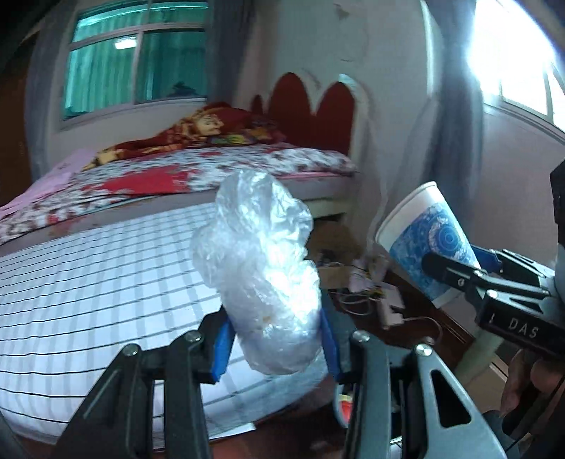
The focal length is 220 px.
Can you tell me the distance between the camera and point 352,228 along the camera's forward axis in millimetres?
1162

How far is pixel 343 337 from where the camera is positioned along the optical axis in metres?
0.075

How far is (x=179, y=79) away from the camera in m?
1.550

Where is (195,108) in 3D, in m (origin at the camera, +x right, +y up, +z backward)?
(-0.770, 1.273, -1.699)

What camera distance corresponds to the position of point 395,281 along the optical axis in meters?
0.958

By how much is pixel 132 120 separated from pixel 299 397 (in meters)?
2.229

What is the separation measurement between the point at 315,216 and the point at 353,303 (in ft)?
1.437

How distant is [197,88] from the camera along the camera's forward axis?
5.562 ft

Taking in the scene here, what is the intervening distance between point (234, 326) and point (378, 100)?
3.677 ft

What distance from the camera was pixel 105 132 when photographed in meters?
1.319

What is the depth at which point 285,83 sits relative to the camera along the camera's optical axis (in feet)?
4.250

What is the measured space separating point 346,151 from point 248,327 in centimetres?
112.1

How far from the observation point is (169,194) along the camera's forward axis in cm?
61.2

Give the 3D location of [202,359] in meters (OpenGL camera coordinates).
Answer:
(-0.027, -0.044, -0.067)

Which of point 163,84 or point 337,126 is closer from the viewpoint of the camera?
point 337,126

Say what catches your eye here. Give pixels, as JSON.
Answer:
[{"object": "crumpled clear plastic bag", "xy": [261, 275]}]

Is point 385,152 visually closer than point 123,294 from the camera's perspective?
No

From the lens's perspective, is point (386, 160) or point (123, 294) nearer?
point (123, 294)
